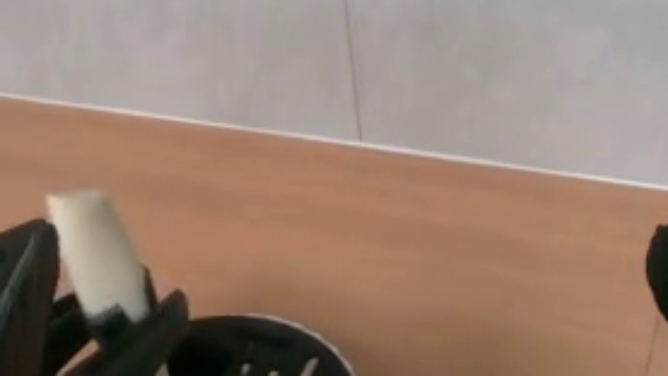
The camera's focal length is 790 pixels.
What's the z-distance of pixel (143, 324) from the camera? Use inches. roughly 13 inches
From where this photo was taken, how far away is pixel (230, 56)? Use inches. roughly 32 inches
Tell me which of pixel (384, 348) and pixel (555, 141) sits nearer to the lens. pixel (384, 348)
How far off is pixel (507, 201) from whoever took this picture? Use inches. roughly 29 inches
